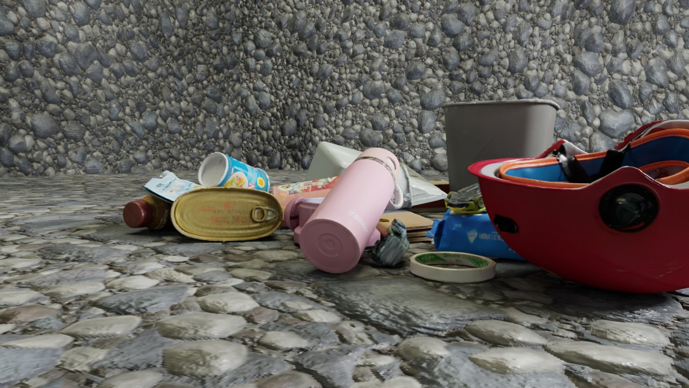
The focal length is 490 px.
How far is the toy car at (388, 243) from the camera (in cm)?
56.4
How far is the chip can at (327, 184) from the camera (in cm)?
79.1
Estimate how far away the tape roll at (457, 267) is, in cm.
50.9
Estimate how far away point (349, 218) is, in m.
0.534
